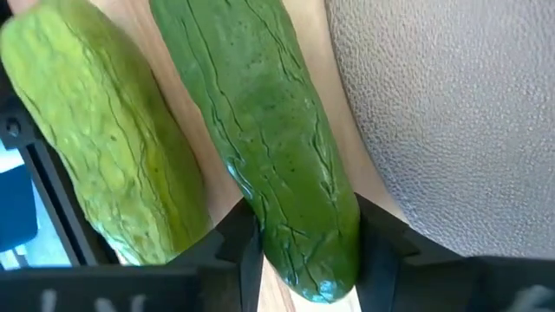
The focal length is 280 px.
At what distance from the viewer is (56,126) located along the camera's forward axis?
0.088 meters

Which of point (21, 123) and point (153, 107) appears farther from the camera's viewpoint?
point (21, 123)

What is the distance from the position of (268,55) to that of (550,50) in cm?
7.6

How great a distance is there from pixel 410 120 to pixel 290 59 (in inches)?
1.72

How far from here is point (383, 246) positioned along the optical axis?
6.9 cm

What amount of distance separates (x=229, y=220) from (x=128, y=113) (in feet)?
0.159

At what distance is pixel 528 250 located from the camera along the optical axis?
0.089 m

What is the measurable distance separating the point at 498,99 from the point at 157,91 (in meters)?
0.115

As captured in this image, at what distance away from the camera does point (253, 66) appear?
71 millimetres

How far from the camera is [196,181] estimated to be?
0.379 ft

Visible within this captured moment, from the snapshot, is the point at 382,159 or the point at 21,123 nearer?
the point at 382,159

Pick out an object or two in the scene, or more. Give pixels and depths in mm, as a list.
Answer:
- paler cucumber (96, 139): 88 mm
- darker cucumber (277, 147): 73 mm

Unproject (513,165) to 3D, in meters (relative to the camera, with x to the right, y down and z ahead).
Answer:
(0.073, 0.003, 0.085)

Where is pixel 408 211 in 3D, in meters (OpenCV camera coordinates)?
(0.045, 0.019, 0.095)

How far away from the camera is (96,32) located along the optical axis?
0.300 ft

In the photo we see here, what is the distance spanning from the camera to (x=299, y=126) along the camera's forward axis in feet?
0.238

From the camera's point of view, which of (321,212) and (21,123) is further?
(21,123)

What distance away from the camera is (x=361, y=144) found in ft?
0.309
